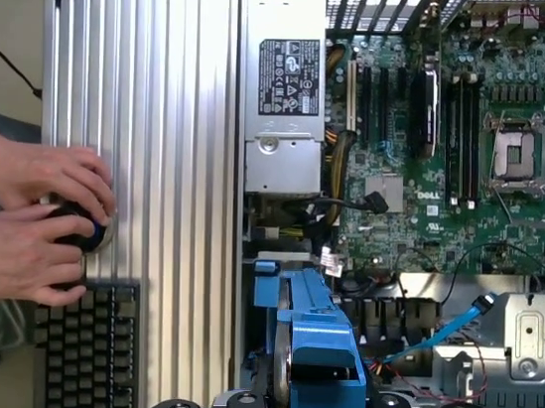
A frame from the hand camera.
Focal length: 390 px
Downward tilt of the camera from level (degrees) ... 86
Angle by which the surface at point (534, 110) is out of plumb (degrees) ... 88
